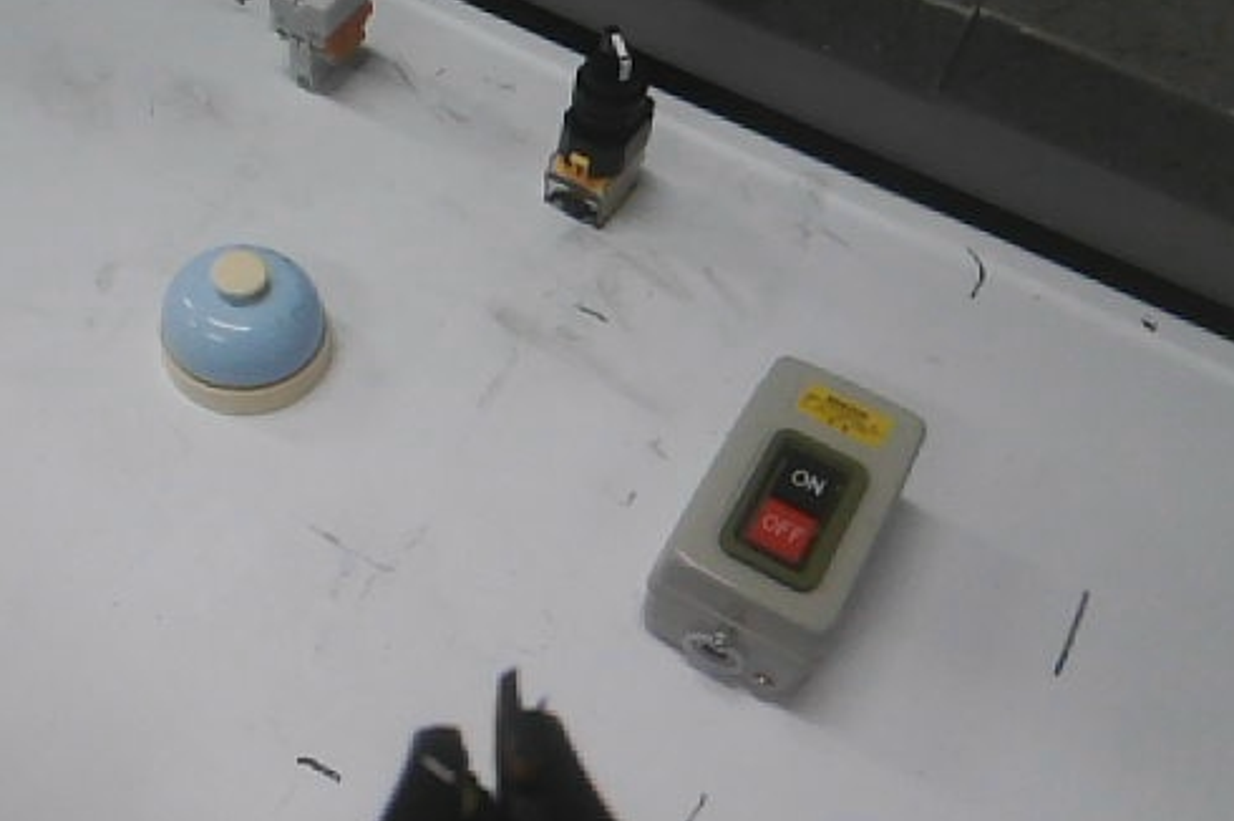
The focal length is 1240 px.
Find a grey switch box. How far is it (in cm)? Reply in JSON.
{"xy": [764, 557], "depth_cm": 37.5}
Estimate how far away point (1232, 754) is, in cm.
41.1
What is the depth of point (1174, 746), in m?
0.411
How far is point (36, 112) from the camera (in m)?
0.526
